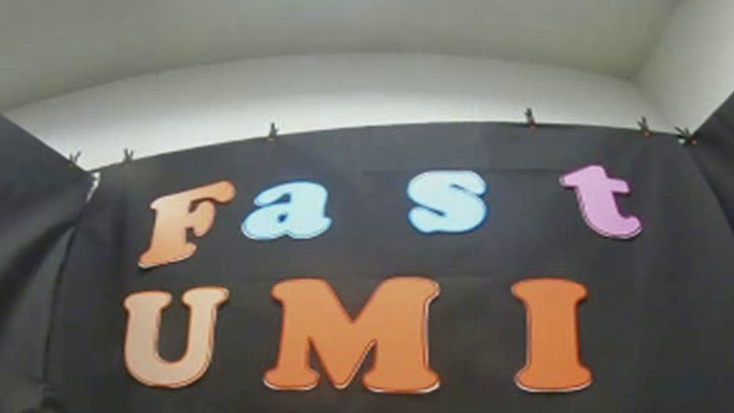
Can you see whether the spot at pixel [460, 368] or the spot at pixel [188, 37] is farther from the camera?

the spot at pixel [188, 37]

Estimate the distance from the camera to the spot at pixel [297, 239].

around 43.7 in

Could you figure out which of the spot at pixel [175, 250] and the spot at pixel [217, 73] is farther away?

the spot at pixel [217, 73]

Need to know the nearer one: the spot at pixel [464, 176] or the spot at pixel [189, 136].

the spot at pixel [464, 176]

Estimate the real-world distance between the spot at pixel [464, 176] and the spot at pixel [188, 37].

around 53.7 in

